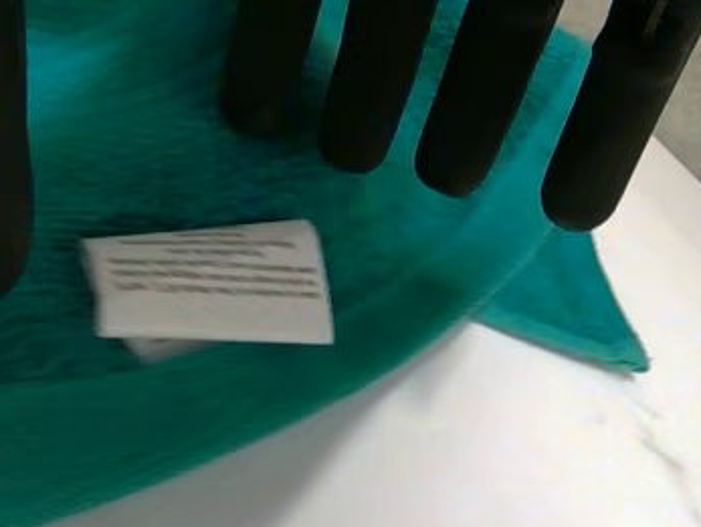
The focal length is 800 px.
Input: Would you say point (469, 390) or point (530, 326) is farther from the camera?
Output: point (530, 326)
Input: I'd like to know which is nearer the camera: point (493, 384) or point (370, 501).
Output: point (370, 501)
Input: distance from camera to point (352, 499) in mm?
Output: 148
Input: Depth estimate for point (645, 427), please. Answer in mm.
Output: 242
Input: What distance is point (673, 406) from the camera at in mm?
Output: 268
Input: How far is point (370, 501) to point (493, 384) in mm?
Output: 62
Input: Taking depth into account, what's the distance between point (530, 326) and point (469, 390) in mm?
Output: 46
